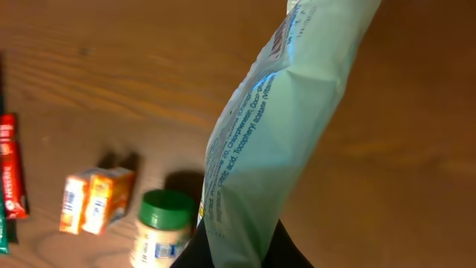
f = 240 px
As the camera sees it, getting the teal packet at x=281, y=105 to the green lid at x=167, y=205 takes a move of 0.093 metres to the left, 0.094 metres down and 0.217 metres forward.
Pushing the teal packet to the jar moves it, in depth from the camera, farther
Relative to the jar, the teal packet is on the right in the image.
